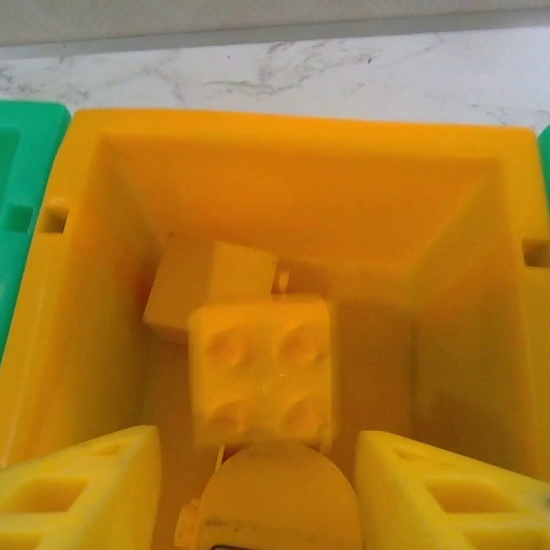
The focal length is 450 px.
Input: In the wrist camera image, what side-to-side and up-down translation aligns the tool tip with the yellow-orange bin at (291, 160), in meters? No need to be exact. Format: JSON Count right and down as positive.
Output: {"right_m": 0.01, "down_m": -0.05}
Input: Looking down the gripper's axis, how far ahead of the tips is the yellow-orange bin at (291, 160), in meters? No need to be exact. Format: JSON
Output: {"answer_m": 0.05}
